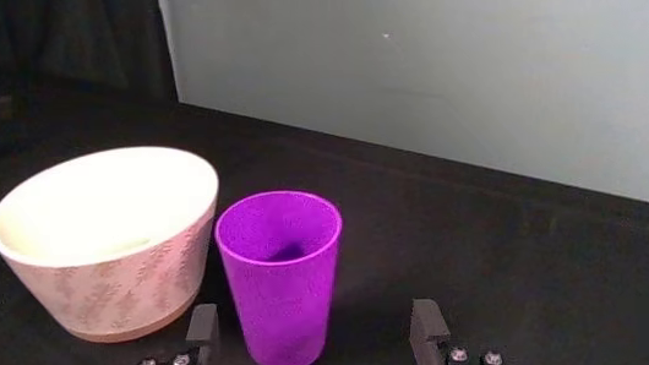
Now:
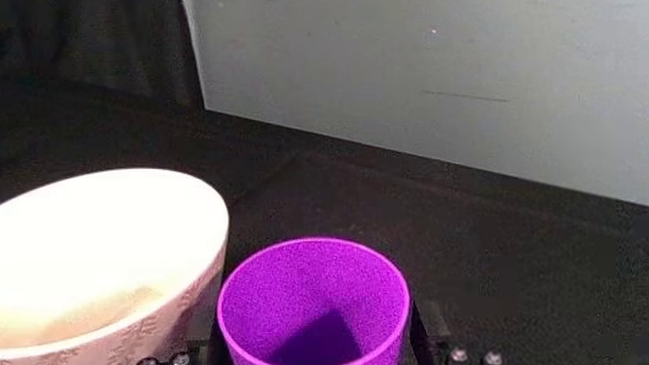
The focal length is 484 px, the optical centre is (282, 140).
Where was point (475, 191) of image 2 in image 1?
[409, 169]
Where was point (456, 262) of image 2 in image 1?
[390, 220]
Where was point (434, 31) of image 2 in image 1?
[386, 35]
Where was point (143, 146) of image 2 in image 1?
[132, 134]
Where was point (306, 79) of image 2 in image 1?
[274, 76]
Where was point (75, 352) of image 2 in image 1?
[119, 262]
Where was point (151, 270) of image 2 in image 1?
[152, 227]
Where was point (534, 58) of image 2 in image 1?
[469, 60]
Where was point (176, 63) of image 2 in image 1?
[153, 60]
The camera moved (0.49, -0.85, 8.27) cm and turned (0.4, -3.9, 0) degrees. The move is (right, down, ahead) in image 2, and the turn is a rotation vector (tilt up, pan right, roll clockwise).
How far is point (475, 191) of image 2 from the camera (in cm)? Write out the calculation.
Match in image 1: (409, 169)
Lens distortion: small
With the camera's turn undone = (409, 169) rotated by (-0.4, 3.9, 0) degrees = (445, 173)
Disparity in x = 445 − 475 = -30 px
Pixels from centre = 445 − 282 = 163 px
Depth = (focal length × move right − pixels from centre × move ahead) ÷ disparity = (484 × 0.49 − 163 × 8.27) ÷ (-30) = (237.16 − 1348.01) ÷ (-30) = -1110.85 ÷ (-30) = 37.0 cm
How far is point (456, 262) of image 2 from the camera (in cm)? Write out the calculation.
Match in image 1: (390, 220)
Lens distortion: small
With the camera's turn undone = (390, 220) rotated by (-0.4, 3.9, 0) degrees = (425, 225)
Disparity in y = 225 − 262 = -37 px
Pixels from centre = 225 − 140 = 85 px
Depth = (focal length × move down − pixels from centre × move ahead) ÷ disparity = (484 × (-0.85) − 85 × 8.27) ÷ (-37) = (-411.4 − 702.95) ÷ (-37) = -1114.35 ÷ (-37) = 30.1 cm
